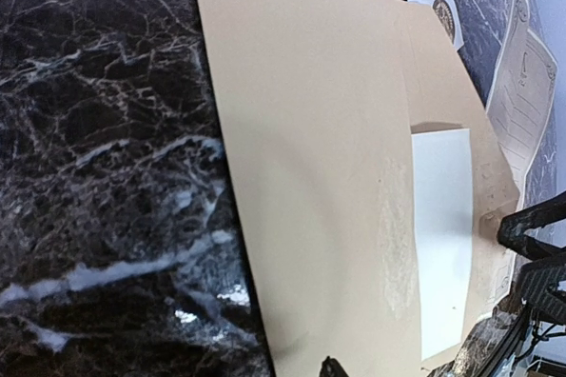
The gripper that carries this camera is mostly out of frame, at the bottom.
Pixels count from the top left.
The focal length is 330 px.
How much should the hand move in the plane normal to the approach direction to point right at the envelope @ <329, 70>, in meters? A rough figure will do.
Right by 0.02 m / up by 0.09 m.
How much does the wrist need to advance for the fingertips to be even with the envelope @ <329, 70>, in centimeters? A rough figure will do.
6 cm.
